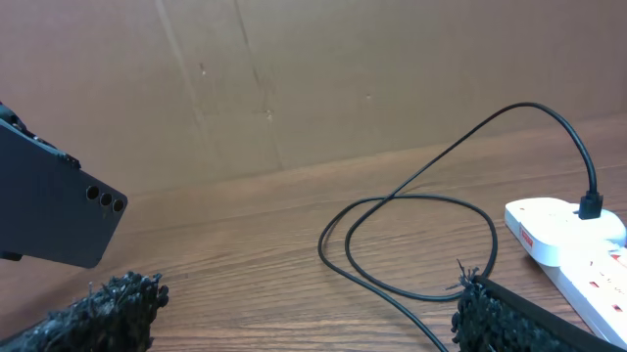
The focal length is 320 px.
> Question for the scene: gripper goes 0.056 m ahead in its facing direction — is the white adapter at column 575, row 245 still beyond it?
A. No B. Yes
B. Yes
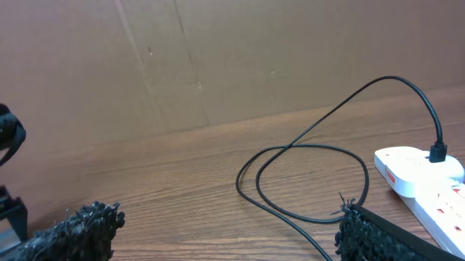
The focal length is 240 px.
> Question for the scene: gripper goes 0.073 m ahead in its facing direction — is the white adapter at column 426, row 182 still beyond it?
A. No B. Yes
B. Yes
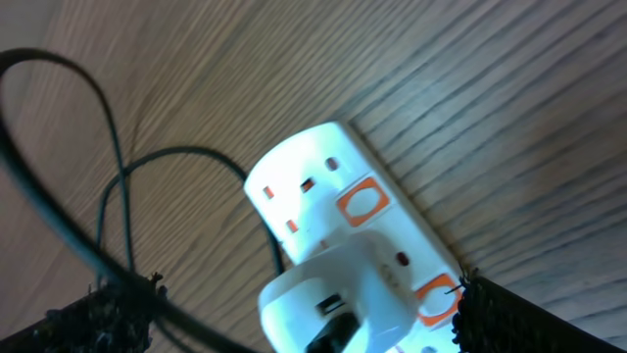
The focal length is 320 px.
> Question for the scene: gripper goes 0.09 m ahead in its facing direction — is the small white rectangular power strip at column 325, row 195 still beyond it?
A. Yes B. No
B. No
